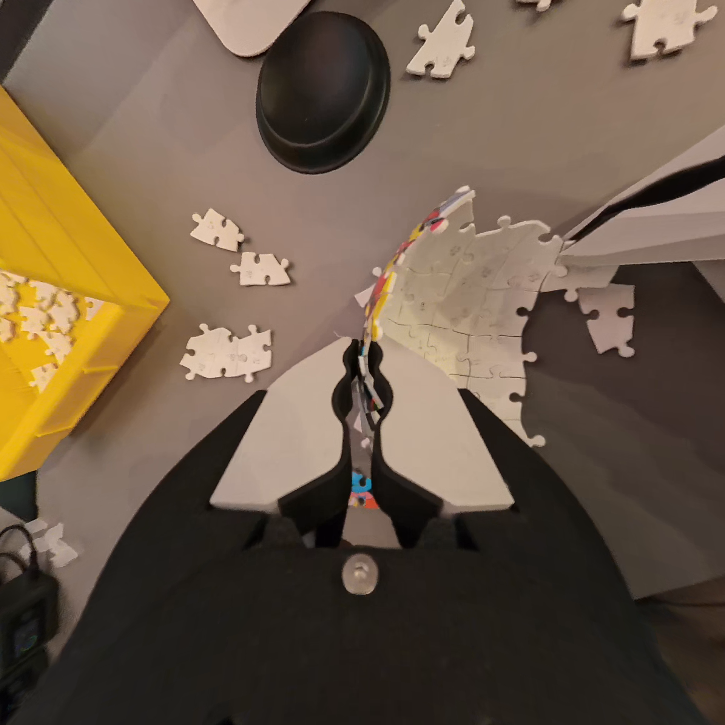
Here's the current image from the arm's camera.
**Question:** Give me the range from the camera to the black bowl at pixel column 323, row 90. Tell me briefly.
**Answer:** Roughly 18.1 cm.

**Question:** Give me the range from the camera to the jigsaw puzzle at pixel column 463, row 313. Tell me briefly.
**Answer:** Roughly 16.5 cm.

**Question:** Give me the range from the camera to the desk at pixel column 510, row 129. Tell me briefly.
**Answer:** Roughly 16.7 cm.

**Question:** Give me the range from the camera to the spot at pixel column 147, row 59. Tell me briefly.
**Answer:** Roughly 22.7 cm.

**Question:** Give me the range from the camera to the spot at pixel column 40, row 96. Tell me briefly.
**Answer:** Roughly 26.0 cm.

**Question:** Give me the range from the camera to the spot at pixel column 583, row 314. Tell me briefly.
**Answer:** Roughly 16.6 cm.

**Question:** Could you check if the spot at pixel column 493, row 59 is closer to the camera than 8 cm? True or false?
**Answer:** false

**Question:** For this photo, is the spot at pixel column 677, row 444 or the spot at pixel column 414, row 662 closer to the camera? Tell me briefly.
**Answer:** the spot at pixel column 414, row 662

